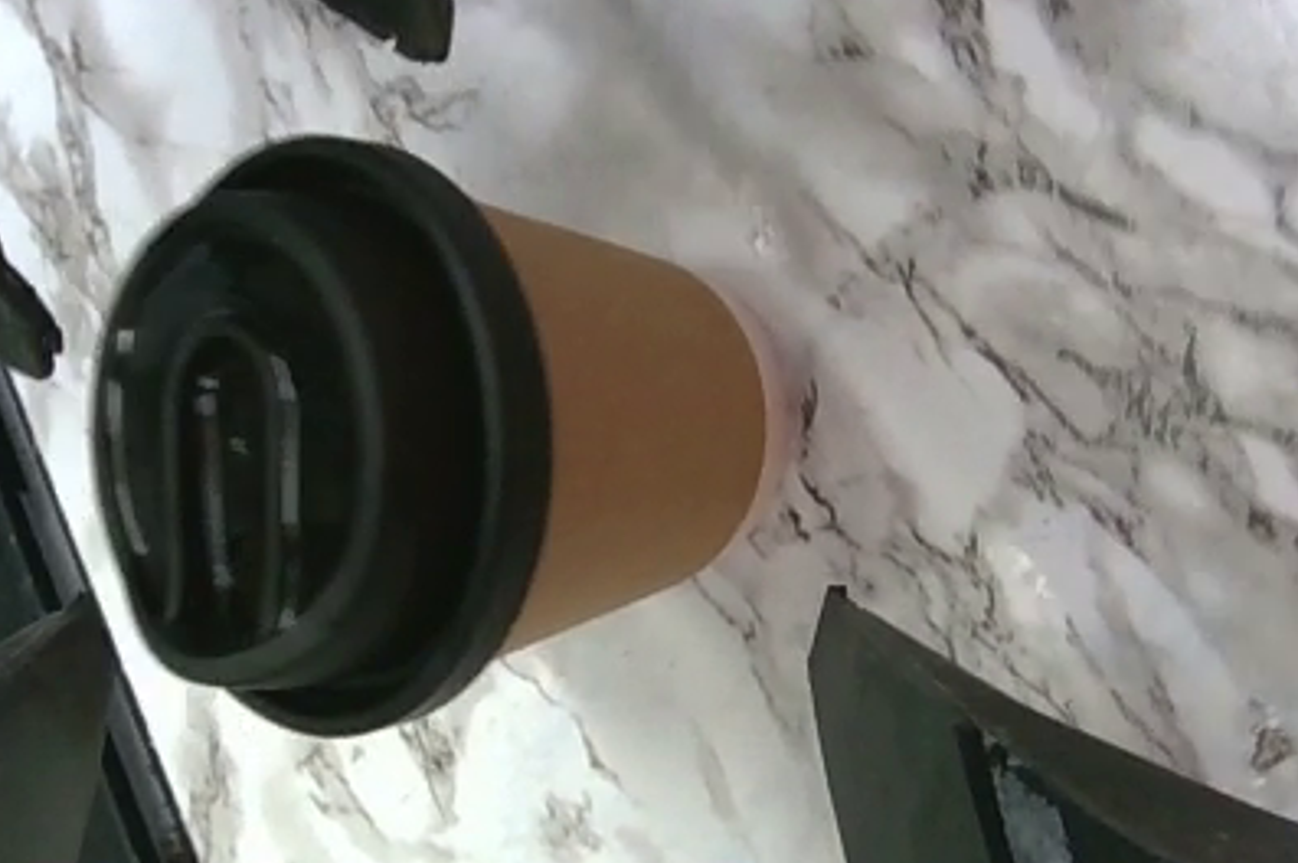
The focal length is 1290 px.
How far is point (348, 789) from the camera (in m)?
0.334
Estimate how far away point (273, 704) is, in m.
0.191
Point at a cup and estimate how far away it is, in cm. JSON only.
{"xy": [416, 426], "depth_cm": 16.0}
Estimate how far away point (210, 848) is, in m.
0.379
